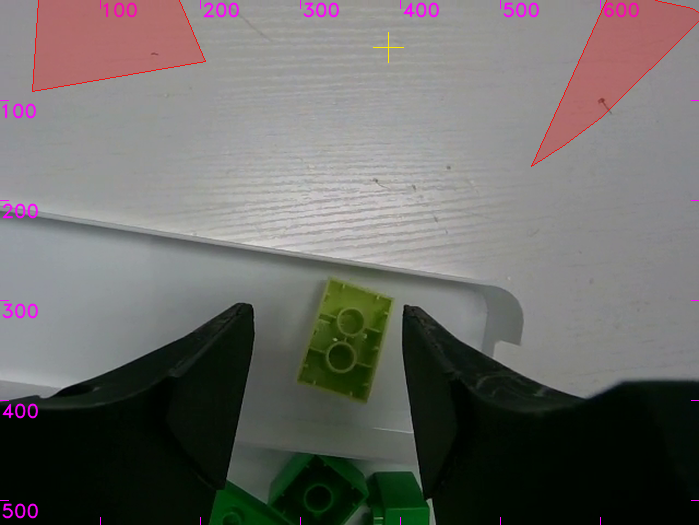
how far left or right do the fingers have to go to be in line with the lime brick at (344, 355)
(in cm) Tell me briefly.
0.7 cm right to line up with the lime brick at (344, 355).
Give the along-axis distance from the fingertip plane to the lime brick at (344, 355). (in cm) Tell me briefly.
0.6 cm.
